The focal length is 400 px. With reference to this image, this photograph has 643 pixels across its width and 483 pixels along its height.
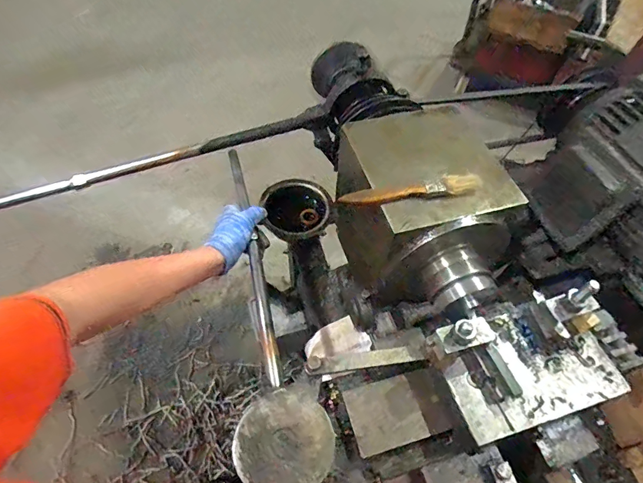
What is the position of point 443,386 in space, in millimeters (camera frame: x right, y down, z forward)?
(133, 159, 437)

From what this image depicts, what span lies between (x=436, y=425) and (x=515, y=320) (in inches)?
5.66

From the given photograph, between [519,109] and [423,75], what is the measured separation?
1678mm

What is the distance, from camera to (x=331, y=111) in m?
0.62

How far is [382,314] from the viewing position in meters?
0.54

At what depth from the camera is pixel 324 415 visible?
419 millimetres

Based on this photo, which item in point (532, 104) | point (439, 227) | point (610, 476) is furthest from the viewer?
point (532, 104)

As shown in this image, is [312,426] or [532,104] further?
[532,104]

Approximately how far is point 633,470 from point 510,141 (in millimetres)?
488

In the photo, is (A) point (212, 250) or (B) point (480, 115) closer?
(A) point (212, 250)

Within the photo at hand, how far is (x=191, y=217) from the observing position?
75.8 cm

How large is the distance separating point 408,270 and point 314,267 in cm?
22.4

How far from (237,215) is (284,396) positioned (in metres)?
0.26

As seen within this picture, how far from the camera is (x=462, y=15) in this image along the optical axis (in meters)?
1.97

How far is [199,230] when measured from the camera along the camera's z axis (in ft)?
2.62

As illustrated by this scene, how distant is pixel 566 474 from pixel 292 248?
48.8 cm

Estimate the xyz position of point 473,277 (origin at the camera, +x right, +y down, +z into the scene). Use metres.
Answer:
(0.160, 0.038, 0.422)

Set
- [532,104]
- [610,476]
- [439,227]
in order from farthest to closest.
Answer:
[532,104], [610,476], [439,227]

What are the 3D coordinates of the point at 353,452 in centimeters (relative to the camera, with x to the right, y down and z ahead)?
(3.3, 21.9, 41.4)

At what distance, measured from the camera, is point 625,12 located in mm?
764

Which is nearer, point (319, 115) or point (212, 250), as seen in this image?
point (212, 250)

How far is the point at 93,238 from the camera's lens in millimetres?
721

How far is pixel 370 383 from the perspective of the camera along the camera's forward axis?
445 mm
